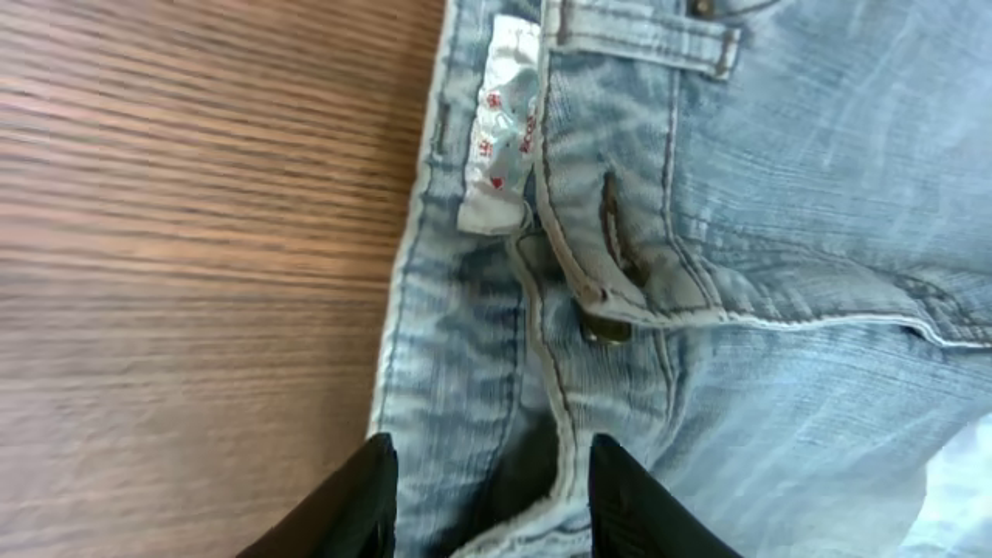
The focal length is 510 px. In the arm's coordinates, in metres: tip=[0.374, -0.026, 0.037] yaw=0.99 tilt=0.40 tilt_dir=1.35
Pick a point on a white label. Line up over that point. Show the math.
White label: at (506, 132)
Spot straight below the gripper: (438, 368)
Offset right in the image: about 0.017 m
Offset up in the image: about 0.058 m
Image right, in the arm's axes = (cos(yaw), sin(yaw)) = (cos(0.99), sin(0.99)) = (0.549, 0.836)
Image up, in the arm's axes = (-sin(yaw), cos(yaw)) = (-0.836, 0.549)
Move = offset right * image right + offset up * image up = 0.017 * (0.549, 0.836) + 0.058 * (-0.836, 0.549) = (-0.039, 0.046) m
Target = tip + move = (0.374, -0.026) + (-0.039, 0.046) = (0.335, 0.020) m
Length of the move = sqrt((-0.039)^2 + 0.046^2) = 0.060 m
Lined up before the move (within 0.02 m)? 0.060 >= 0.02, so no
